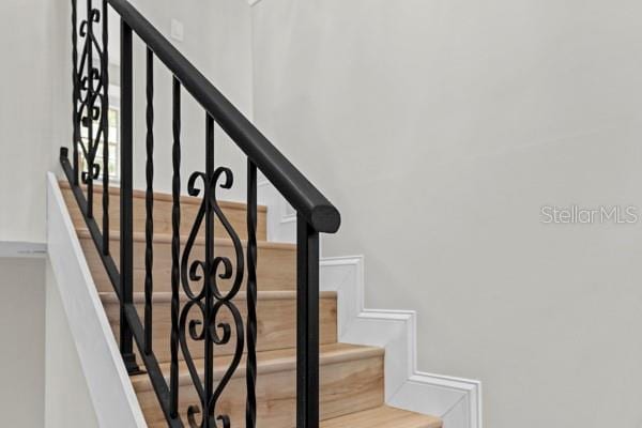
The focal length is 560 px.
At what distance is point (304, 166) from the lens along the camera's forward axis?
229 centimetres

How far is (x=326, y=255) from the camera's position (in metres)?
2.17

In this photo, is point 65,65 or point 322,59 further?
point 322,59

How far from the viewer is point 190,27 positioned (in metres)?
3.01

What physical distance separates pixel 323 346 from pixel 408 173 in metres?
0.65

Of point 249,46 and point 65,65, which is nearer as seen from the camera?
point 65,65

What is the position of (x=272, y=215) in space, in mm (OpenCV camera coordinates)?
(-212, 7, 2451)

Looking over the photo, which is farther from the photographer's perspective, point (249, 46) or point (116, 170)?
point (116, 170)

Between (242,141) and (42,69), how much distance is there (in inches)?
44.6

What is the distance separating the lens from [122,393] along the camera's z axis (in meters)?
1.23

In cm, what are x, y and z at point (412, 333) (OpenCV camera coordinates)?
(29, 37, 175)

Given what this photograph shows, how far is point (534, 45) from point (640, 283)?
26.1 inches

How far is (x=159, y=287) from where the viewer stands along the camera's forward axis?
1.69 meters

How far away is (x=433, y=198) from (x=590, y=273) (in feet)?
1.73

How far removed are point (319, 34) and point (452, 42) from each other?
2.34 feet

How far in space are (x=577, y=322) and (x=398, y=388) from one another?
2.03 feet

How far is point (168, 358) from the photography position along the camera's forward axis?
1505 mm

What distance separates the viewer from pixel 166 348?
1.50 m

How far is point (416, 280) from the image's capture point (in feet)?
5.82

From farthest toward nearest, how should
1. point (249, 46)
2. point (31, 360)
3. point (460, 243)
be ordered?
1. point (249, 46)
2. point (31, 360)
3. point (460, 243)

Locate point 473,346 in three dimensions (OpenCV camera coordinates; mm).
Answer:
(429, 372, 1582)

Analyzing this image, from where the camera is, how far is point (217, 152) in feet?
9.96

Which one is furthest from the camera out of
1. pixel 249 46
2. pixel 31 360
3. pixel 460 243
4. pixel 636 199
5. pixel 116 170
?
pixel 116 170
